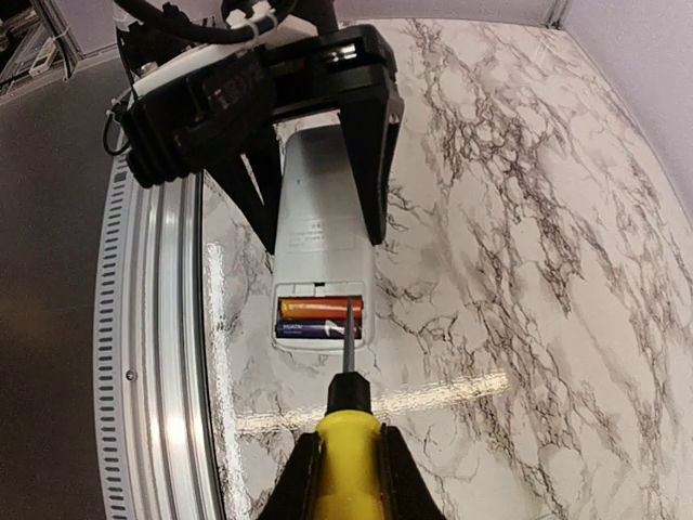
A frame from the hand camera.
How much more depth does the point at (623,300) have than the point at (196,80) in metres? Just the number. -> 0.275
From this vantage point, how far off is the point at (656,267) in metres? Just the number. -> 0.379
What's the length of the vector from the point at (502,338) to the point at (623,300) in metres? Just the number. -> 0.182
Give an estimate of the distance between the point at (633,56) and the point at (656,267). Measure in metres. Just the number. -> 0.405
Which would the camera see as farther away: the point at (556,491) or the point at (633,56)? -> point at (633,56)
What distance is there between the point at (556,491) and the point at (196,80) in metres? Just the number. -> 0.431
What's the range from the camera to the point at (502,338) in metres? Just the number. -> 0.349
